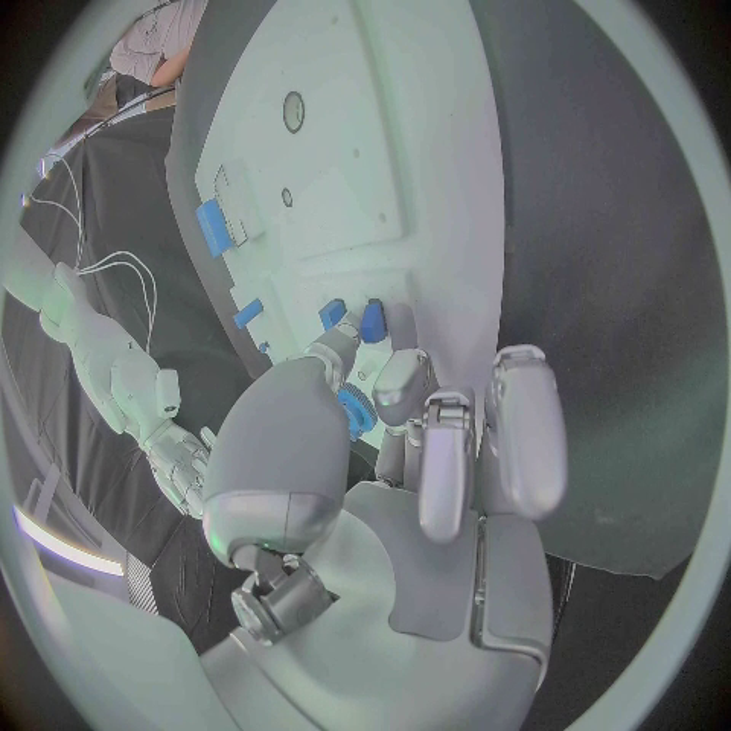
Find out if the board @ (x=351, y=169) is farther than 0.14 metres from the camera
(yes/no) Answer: no
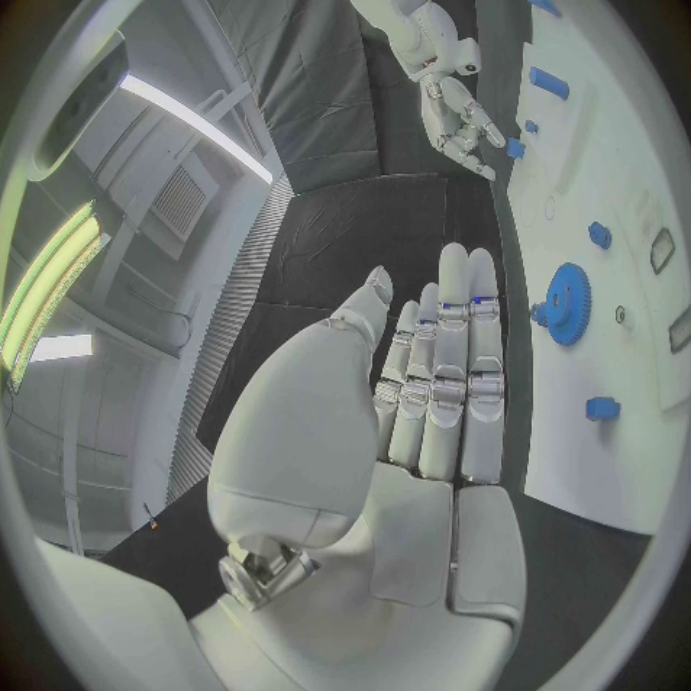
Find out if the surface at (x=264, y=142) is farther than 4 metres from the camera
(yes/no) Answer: no
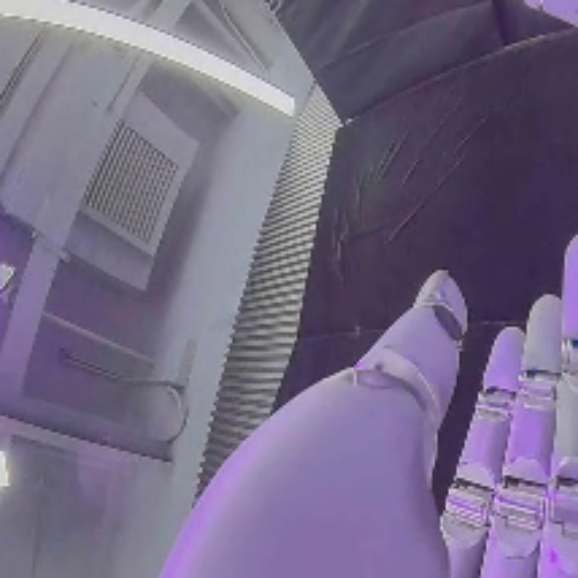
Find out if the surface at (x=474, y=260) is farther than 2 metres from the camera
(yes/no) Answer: no
